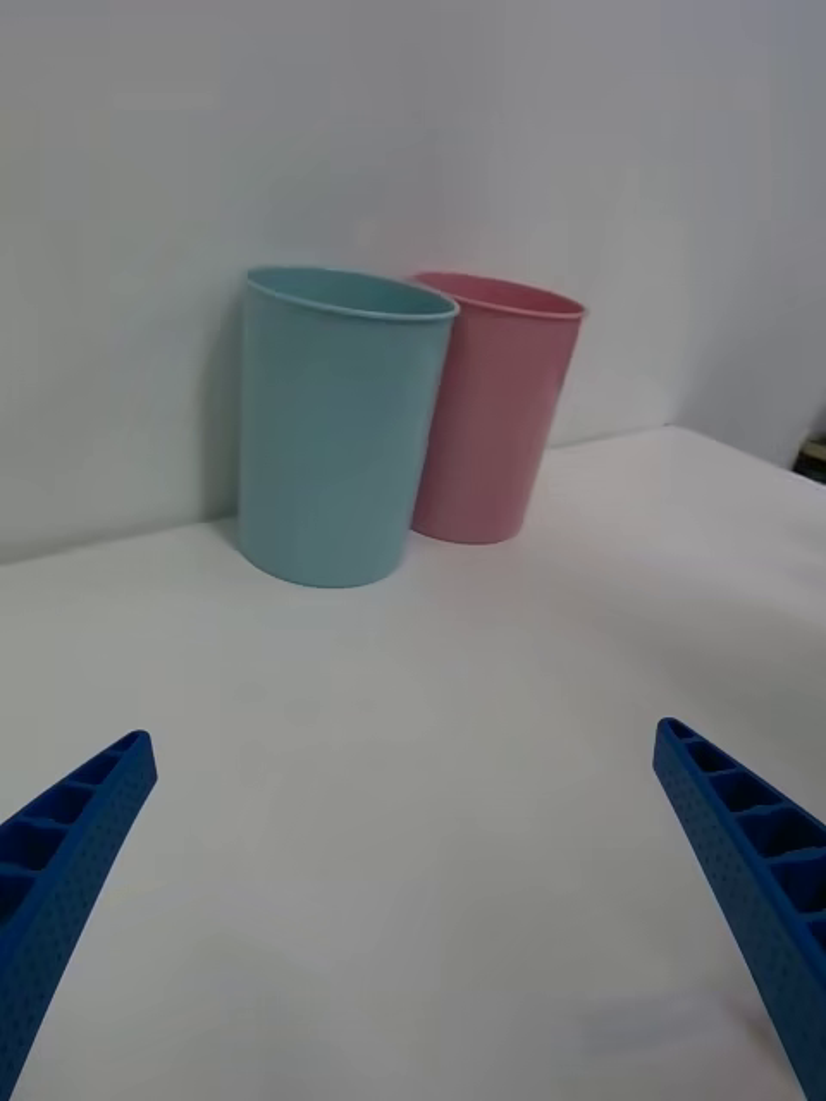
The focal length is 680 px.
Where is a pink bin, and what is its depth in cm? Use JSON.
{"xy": [496, 405], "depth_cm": 58.8}
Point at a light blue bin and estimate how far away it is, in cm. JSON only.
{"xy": [339, 427], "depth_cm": 48.3}
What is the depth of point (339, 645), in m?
0.49
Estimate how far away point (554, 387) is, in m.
0.61
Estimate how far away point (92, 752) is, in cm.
37.9
